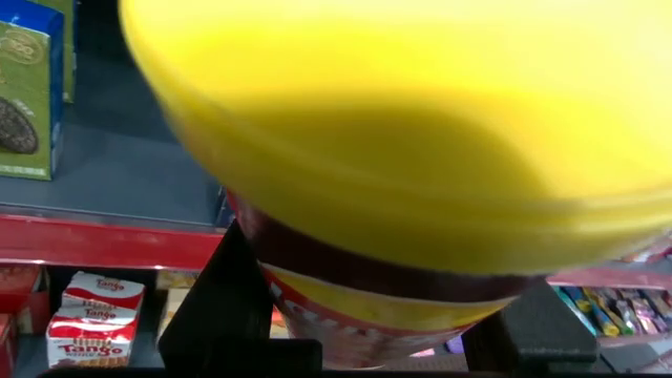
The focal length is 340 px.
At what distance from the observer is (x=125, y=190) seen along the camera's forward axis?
11.96 inches

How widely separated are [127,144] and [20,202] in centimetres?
11.1

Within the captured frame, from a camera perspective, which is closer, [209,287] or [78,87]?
[209,287]

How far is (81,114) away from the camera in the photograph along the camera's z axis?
1.138ft

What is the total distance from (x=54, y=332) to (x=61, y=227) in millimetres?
267

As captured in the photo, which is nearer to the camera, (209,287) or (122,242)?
(209,287)

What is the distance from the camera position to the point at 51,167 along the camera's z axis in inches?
10.96

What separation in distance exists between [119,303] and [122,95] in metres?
0.287

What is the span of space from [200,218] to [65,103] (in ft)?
0.612

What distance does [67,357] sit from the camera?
459 mm

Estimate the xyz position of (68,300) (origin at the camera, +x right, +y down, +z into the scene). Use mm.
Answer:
(-347, 149, 456)

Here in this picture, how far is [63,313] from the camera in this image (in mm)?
446

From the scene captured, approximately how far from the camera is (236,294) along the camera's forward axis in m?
0.080

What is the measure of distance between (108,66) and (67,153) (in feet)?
0.540

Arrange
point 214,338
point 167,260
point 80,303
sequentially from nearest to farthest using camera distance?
1. point 214,338
2. point 167,260
3. point 80,303

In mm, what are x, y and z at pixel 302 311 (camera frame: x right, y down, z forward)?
(-6, 26, 72)

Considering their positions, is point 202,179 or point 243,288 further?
point 202,179

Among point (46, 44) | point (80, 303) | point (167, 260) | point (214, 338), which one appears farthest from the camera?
point (80, 303)

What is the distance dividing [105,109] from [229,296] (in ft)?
1.234

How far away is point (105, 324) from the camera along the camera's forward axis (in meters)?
0.457

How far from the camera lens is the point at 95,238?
274 millimetres

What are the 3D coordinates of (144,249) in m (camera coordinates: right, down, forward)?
(-0.160, 0.052, 0.294)

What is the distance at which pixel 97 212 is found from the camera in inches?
10.85
